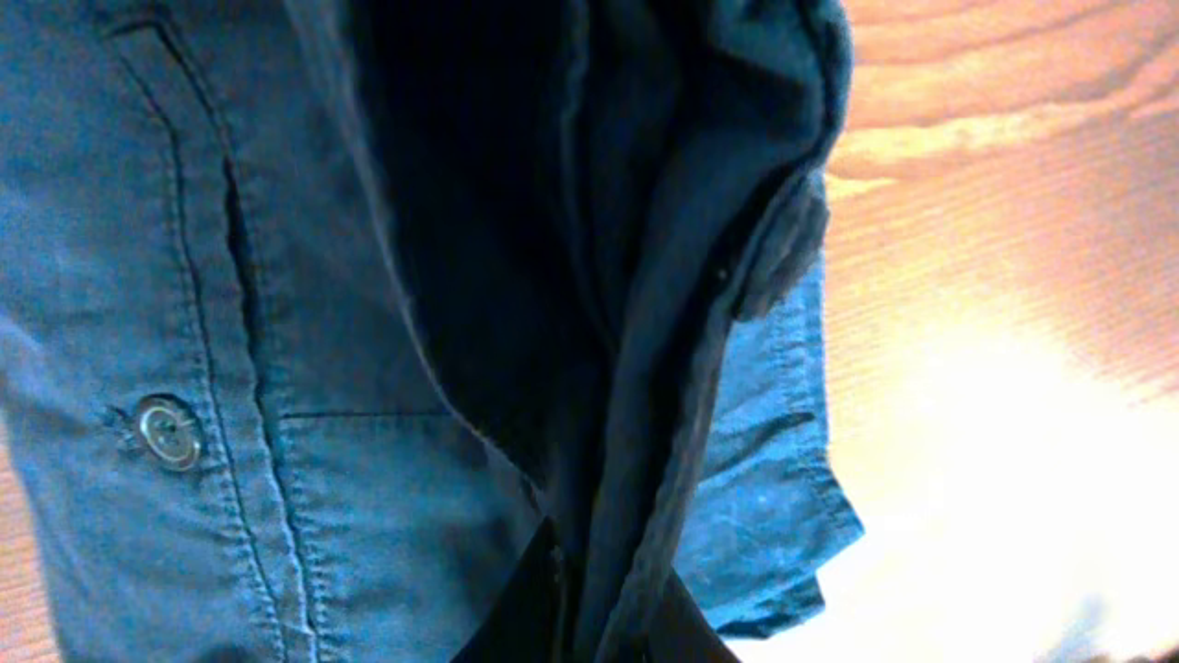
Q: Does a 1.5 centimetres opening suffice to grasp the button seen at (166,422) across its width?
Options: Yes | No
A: No
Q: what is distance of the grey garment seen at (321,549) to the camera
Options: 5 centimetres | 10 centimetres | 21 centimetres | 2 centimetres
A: 21 centimetres
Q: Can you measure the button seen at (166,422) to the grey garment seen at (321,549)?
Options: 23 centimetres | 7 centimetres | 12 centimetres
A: 7 centimetres
